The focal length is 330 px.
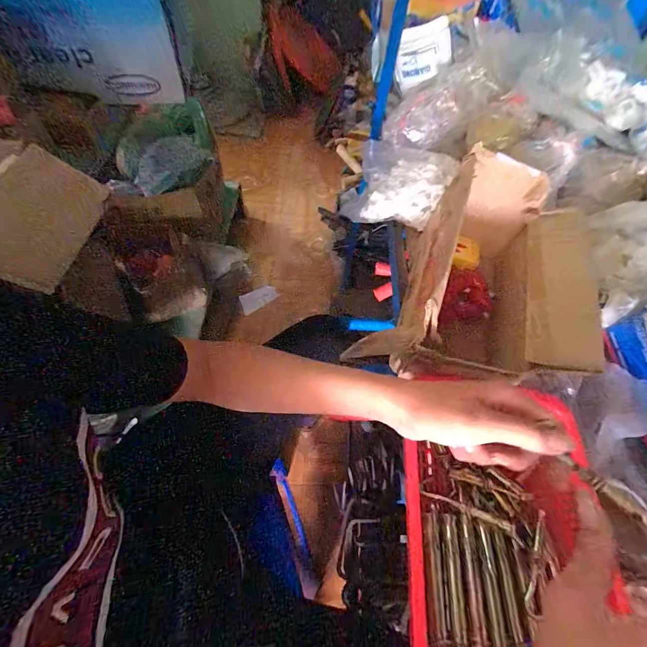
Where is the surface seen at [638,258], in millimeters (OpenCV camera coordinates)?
(420, -87, 438)

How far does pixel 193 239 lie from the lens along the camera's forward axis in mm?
1104

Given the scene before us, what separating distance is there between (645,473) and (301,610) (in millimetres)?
605

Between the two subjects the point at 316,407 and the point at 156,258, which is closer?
the point at 316,407

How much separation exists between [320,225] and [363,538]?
1.270m

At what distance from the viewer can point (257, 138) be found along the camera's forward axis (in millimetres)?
1773

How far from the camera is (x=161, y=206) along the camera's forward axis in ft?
3.298

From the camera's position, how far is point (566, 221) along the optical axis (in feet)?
1.495

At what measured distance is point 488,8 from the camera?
85.8 centimetres

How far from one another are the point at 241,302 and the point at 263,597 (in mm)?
1015

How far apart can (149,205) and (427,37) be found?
824mm

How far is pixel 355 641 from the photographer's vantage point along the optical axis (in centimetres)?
57.5

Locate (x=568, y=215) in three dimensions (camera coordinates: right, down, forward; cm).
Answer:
(34.4, -15.2, 46.2)

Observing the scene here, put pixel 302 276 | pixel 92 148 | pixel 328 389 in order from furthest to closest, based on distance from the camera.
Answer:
pixel 302 276, pixel 92 148, pixel 328 389

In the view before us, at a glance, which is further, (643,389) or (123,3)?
(123,3)

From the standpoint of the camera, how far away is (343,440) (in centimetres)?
108.9

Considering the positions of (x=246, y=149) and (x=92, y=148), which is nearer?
(x=92, y=148)

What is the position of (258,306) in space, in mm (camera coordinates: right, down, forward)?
(-278, -74, 1416)

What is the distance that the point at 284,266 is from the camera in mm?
1634

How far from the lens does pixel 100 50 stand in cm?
63.7

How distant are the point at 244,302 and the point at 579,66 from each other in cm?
119.9

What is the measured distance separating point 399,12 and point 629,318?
2.227ft

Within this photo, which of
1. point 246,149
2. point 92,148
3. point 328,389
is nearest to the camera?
point 328,389
